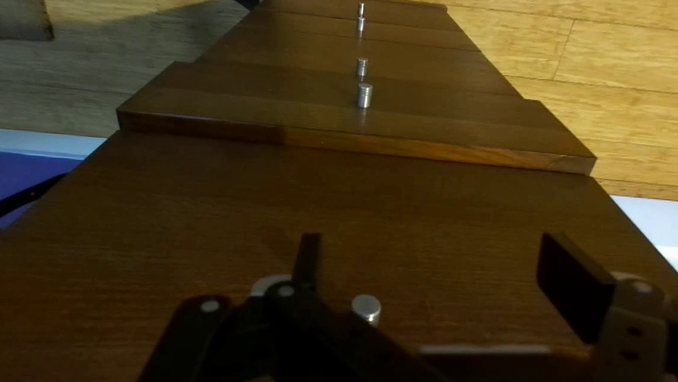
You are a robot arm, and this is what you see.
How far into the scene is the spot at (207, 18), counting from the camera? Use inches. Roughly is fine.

40 in

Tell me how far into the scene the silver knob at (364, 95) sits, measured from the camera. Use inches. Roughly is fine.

14 in

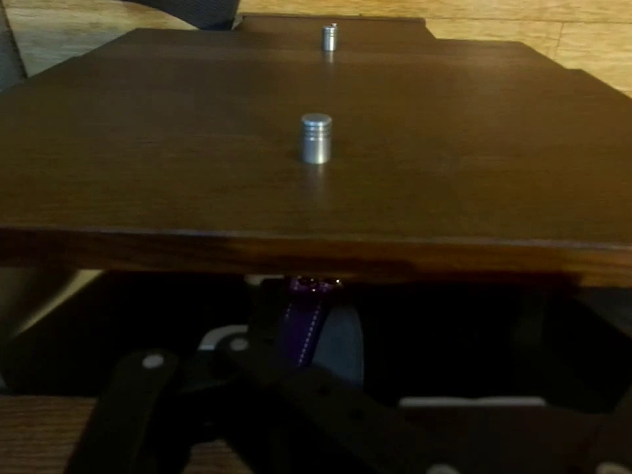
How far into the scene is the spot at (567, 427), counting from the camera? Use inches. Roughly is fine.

3 in

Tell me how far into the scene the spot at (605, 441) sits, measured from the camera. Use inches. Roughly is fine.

3 in

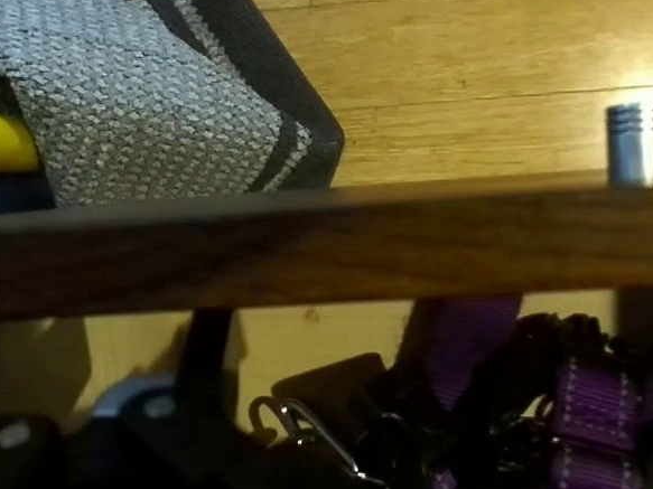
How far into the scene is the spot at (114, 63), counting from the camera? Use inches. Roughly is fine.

37 in

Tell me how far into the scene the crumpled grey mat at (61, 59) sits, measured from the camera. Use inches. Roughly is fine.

35 in

